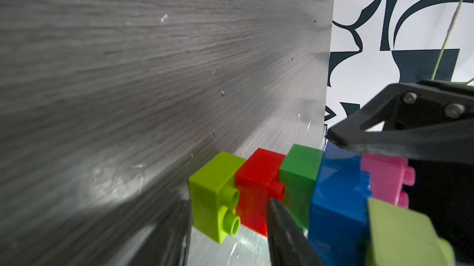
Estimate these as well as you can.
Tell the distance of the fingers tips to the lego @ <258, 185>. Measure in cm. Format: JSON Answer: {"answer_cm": 2.1}
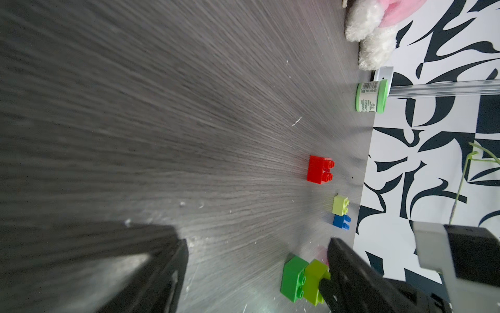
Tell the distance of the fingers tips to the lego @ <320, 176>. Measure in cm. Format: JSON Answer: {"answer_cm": 15.0}
